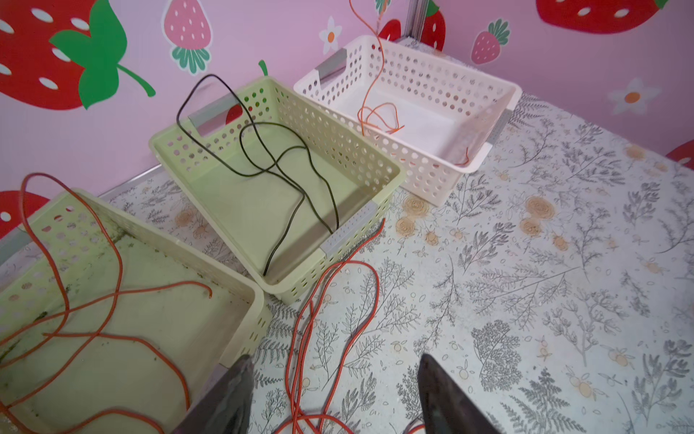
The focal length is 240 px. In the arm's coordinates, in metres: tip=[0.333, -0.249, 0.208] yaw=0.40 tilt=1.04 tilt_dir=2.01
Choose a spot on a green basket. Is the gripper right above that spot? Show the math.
Green basket: pixel (247, 207)
Spot straight below the gripper: (345, 386)
Offset right in the image ≈ -0.145 m
Offset up in the image ≈ 0.219 m
Image right, in the arm's axes = (cos(yaw), sin(yaw)) = (cos(0.40), sin(0.40)) = (0.921, 0.389)
Image up, in the arm's axes = (-sin(yaw), cos(yaw)) = (-0.389, 0.921)
Move = offset right × image right + offset up × image up = -0.145 × (0.921, 0.389) + 0.219 × (-0.389, 0.921) = (-0.219, 0.145) m
Goal = tip + move = (0.333, -0.249) + (-0.219, 0.145) = (0.114, -0.104) m
Length of the move = √((-0.219)² + 0.145²) = 0.263 m
Lined up (within 0.02 m)? 0.263 ≥ 0.02, so no
